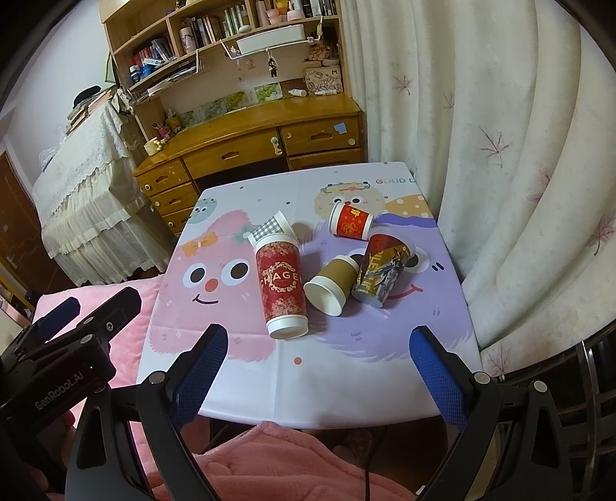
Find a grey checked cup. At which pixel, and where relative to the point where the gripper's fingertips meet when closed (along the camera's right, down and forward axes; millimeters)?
(269, 227), offset (-100, -118, 356)

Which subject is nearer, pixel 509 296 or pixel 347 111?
pixel 509 296

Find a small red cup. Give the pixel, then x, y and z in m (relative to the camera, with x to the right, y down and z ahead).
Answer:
(352, 221), at (0.072, -0.091, 0.475)

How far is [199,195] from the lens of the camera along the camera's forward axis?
3.821 ft

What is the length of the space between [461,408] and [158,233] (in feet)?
5.600

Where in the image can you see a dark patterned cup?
[381, 271]

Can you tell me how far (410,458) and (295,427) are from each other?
0.802 metres

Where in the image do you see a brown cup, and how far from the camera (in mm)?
(333, 283), 378 mm

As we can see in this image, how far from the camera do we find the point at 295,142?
0.979 m

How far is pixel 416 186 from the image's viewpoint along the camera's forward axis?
609 mm

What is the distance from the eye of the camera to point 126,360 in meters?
0.550

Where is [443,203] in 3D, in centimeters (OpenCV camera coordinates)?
(27.0, -13.6, 44.7)

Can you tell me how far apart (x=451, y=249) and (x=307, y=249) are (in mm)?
326

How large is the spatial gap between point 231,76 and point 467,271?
64.35 inches

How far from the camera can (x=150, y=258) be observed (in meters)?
1.331

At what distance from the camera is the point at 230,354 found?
40.0 cm

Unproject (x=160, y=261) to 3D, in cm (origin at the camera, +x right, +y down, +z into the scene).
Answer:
(-106.9, -3.5, 137.3)

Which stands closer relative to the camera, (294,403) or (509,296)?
(509,296)

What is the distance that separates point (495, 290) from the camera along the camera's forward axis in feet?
0.924

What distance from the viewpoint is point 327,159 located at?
1055 millimetres

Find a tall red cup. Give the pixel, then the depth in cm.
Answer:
[282,283], 38.7 cm
